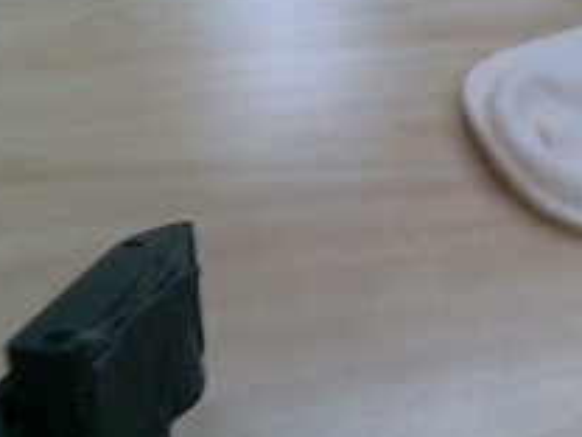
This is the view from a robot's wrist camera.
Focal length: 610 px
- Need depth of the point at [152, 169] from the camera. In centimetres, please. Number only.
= 16.5
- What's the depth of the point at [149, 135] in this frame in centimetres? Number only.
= 17.2
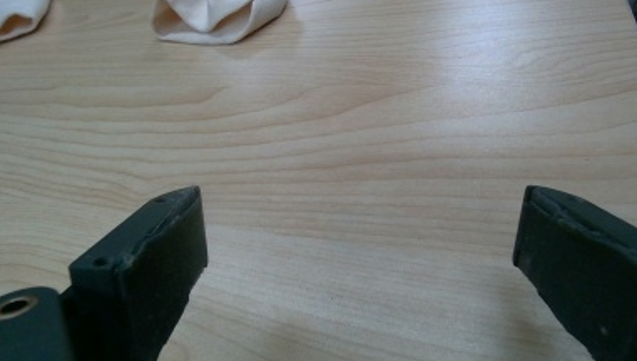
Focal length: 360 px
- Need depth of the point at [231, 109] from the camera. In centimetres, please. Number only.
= 19.2
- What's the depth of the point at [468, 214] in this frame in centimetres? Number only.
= 12.5
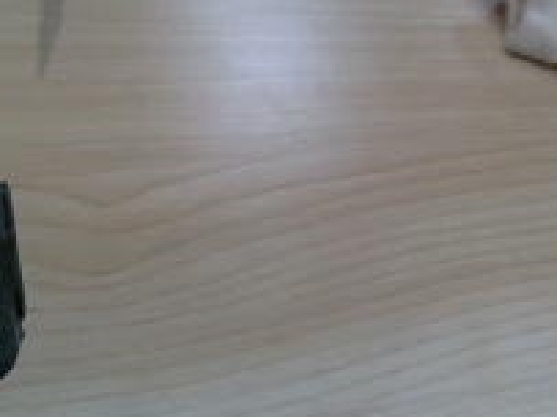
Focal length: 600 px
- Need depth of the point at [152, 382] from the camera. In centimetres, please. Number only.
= 14.3
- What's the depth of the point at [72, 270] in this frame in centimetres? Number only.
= 16.0
